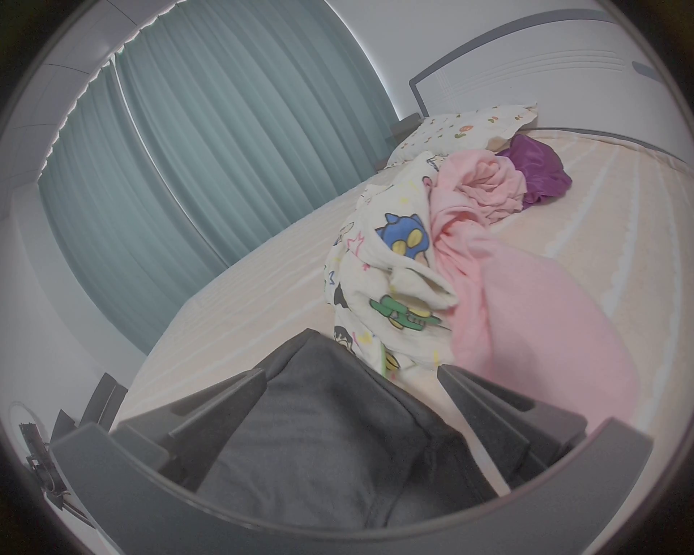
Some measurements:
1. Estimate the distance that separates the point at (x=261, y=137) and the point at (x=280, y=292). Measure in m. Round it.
Around 1.23 m, point to point.
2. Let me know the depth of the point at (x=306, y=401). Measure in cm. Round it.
Depth: 12 cm.
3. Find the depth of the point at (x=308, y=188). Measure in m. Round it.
The depth is 1.23 m.
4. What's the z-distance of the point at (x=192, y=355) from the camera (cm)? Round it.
It's roughly 33 cm from the lens.
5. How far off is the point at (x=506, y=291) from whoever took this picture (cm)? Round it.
Depth: 8 cm.
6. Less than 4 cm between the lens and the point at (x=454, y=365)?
no
